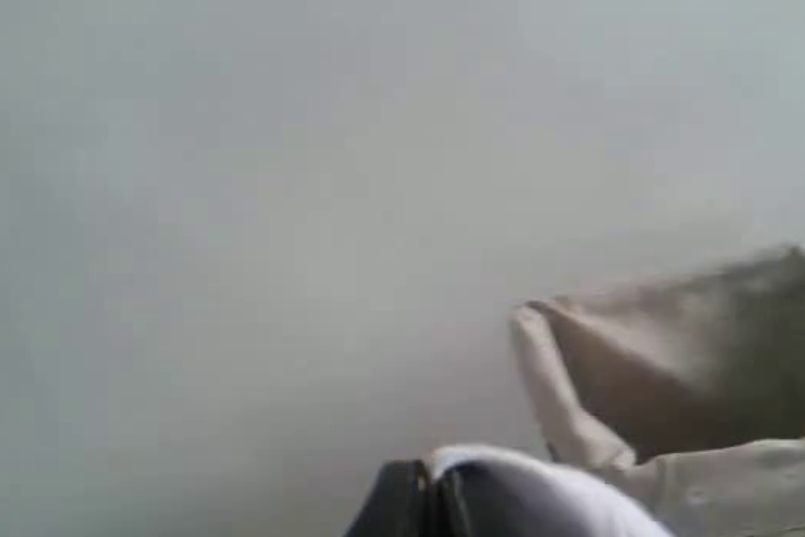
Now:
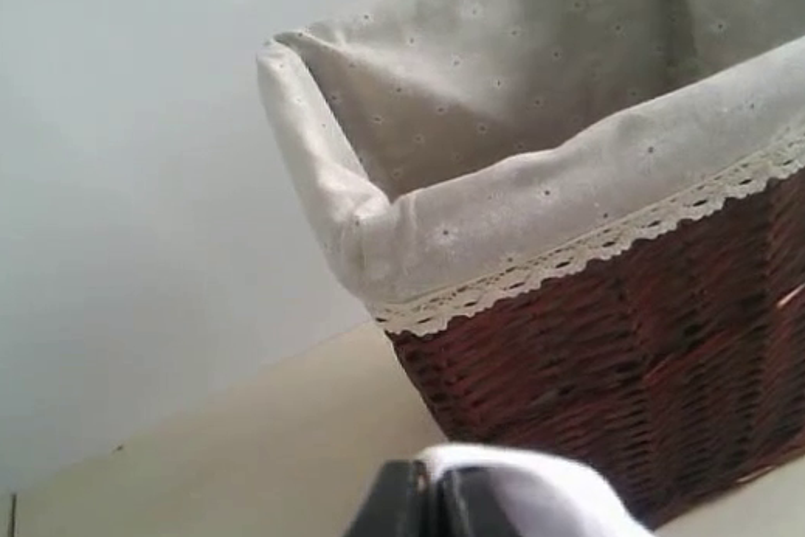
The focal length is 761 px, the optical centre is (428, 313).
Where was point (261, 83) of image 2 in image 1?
[513, 338]
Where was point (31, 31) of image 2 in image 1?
[327, 270]
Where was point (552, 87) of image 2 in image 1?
[756, 373]
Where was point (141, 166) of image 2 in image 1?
[374, 383]
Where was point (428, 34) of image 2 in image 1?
[653, 317]
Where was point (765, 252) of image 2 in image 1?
out of view
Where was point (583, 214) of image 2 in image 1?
out of view
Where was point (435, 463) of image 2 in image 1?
on the gripper
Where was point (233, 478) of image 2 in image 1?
out of view
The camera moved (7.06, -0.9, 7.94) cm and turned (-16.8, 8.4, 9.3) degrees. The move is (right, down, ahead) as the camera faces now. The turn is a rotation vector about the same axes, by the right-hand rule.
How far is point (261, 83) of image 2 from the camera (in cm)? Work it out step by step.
In image 1: (513, 338)
Lens distortion: small
Without the rotation = (513, 338) rotated by (16.8, -8.4, -9.3) degrees = (386, 106)
Parallax in x = 386 - 261 = 125 px
Pixels from centre = 386 - 428 = -42 px
Depth = (focal length * move right - pixels from centre * move ahead) / parallax = (761 * 7.06 - (-42) * 7.94) / 125 = (5372.66 - (-333.48)) / 125 = 5706.14 / 125 = 45.6 cm
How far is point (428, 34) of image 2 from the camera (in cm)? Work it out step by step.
In image 1: (653, 317)
Lens distortion: small
Without the rotation = (653, 317) rotated by (16.8, -8.4, -9.3) degrees = (523, 63)
Parallax in x = 523 - 428 = 95 px
Pixels from centre = 523 - 428 = 95 px
Depth = (focal length * move right - pixels from centre * move ahead) / parallax = (761 * 7.06 - 95 * 7.94) / 95 = (5372.66 - 754.3) / 95 = 4618.36 / 95 = 48.6 cm
